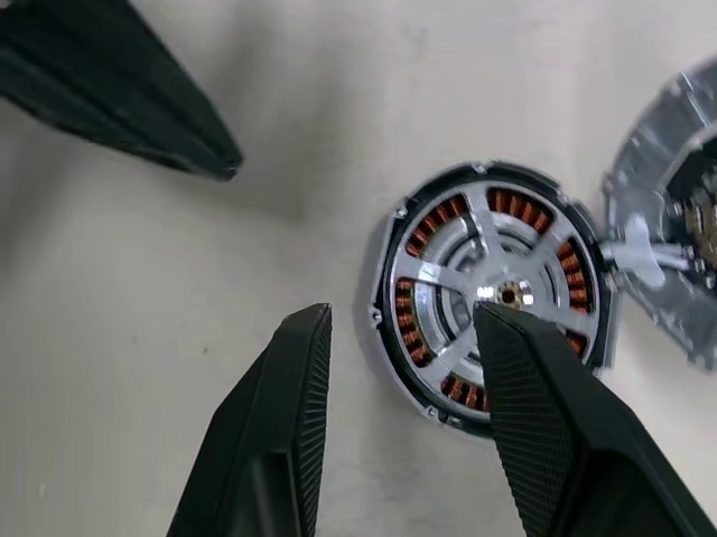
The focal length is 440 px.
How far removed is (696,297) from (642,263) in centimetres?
1.7

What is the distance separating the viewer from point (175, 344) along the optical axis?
0.145 m

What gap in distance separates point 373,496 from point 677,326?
4.38 inches

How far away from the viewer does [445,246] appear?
15.0 centimetres

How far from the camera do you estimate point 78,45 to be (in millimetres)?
86

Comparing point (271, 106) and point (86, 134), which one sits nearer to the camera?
point (86, 134)

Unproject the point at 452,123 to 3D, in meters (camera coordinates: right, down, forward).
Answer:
(0.040, -0.060, 0.182)

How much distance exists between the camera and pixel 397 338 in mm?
142

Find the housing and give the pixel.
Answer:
(493,297)

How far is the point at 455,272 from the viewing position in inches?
5.86

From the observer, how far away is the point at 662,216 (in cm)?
13.7

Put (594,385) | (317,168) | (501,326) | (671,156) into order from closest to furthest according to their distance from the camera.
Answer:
(594,385), (501,326), (671,156), (317,168)

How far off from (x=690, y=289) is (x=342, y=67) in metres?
0.142

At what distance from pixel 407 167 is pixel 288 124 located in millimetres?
48

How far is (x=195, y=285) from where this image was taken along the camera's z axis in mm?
148

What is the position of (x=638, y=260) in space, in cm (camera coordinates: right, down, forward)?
(9.1, -0.3, 14.2)

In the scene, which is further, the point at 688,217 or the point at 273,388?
the point at 688,217

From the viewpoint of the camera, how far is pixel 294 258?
15.7 centimetres
